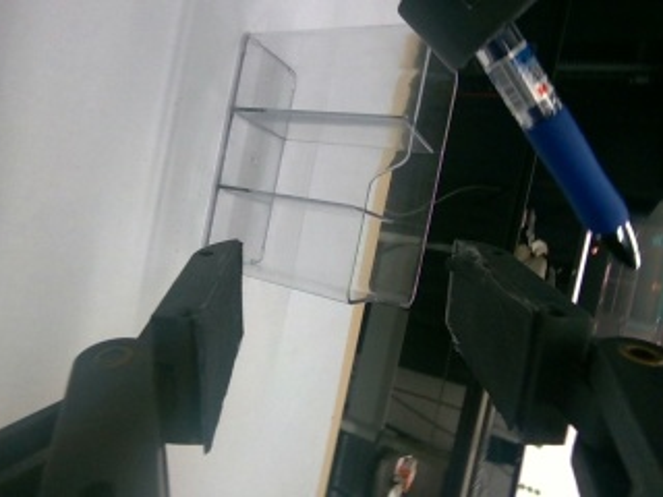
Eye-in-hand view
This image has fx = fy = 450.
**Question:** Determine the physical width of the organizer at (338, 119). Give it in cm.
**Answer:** 11.5

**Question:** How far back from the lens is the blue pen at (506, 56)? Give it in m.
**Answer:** 0.116

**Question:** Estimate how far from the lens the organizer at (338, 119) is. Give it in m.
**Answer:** 0.207

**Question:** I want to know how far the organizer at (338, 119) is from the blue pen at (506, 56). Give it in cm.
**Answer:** 9.9

